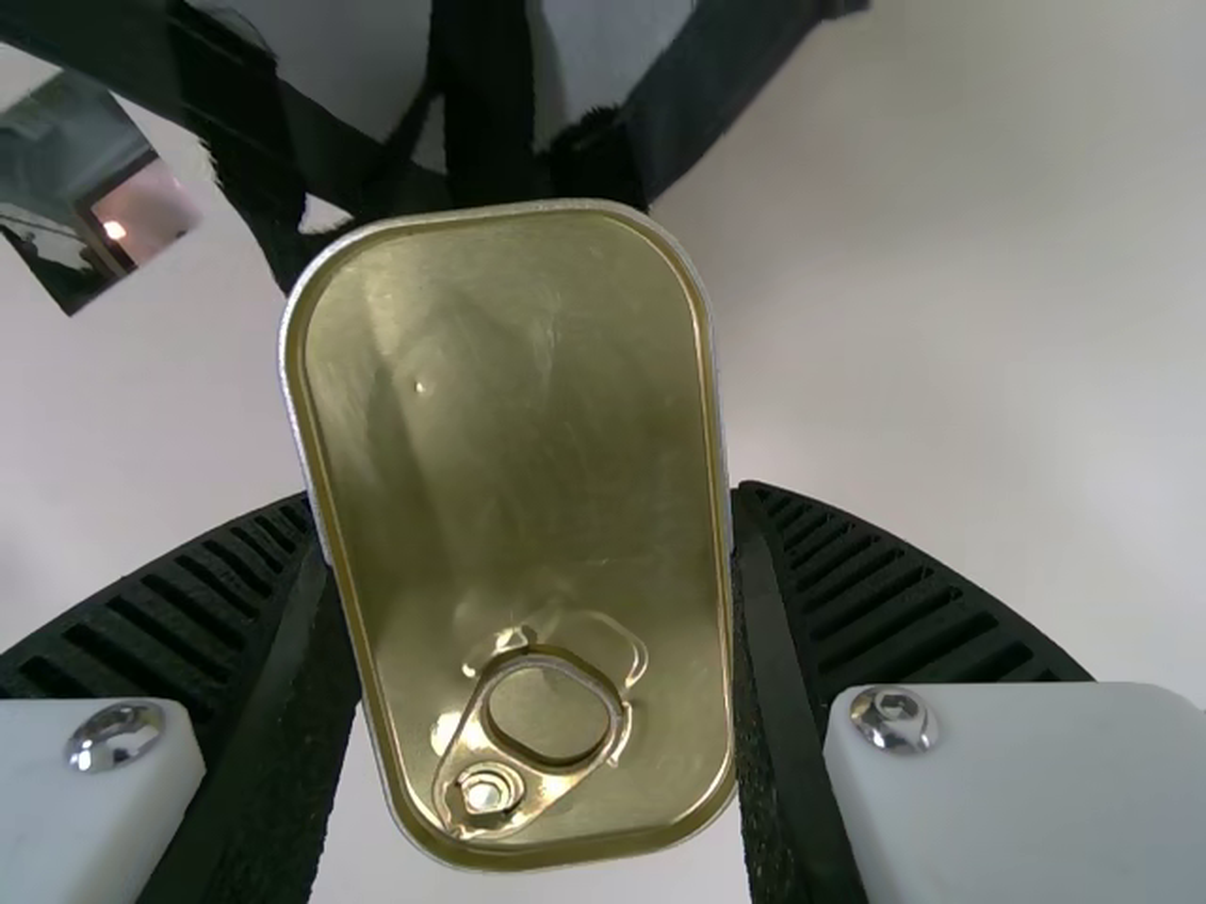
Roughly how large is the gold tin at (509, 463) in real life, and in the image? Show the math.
True size ~ 9.3 cm
Opposite edges: (478, 211), (559, 864)
Size in the image = sqrt((559 - 478)**2 + (864 - 211)**2) = 658 px
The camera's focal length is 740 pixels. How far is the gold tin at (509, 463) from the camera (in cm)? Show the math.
Distance = focal length * true size / size in the image = 740 * 9.3 / 658 = 10.5 cm
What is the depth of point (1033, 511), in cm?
28.1
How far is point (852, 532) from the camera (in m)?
0.100
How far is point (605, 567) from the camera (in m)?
0.103
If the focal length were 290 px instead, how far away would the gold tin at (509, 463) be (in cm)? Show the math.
Distance = focal length * true size / size in the image = 290 * 9.3 / 658 = 4.1 cm
